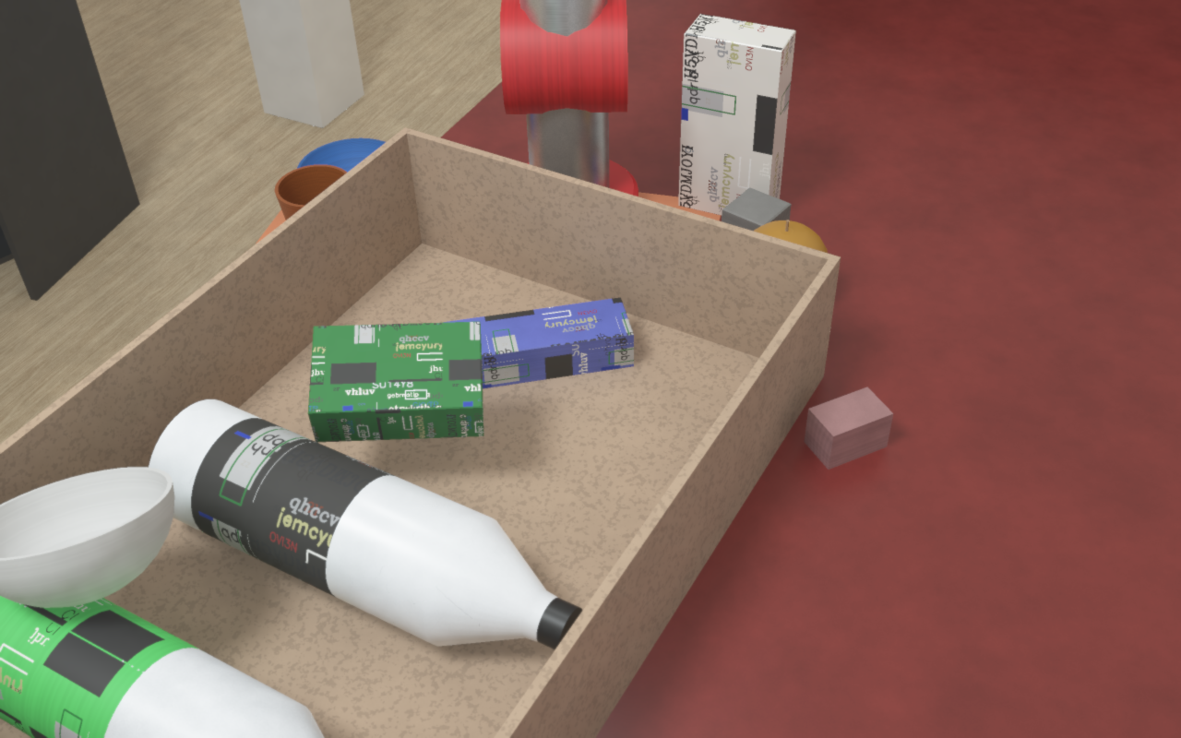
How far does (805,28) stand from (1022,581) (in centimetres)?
82.2

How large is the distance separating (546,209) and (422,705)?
438 millimetres

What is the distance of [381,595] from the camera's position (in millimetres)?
774

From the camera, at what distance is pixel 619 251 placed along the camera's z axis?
1.026 meters

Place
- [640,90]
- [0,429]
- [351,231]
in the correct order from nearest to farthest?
1. [351,231]
2. [640,90]
3. [0,429]

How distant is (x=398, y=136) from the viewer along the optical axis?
3.495 feet

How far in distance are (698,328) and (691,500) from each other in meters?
0.279

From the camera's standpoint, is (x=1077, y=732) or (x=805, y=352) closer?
(x=1077, y=732)

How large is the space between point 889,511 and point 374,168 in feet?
1.656

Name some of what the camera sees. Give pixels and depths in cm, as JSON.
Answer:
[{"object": "bottle", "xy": [354, 530], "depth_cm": 78.1}, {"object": "box", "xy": [733, 111], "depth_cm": 109.9}]

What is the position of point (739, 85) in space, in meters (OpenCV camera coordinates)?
(0.130, -0.247, 1.080)

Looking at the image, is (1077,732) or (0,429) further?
(0,429)

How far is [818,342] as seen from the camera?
951mm

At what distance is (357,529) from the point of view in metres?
0.781

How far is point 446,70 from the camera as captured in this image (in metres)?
2.906

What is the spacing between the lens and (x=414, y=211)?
112.0cm

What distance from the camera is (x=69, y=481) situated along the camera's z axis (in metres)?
0.783

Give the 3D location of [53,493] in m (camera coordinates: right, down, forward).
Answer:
(-0.337, 0.079, 0.780)
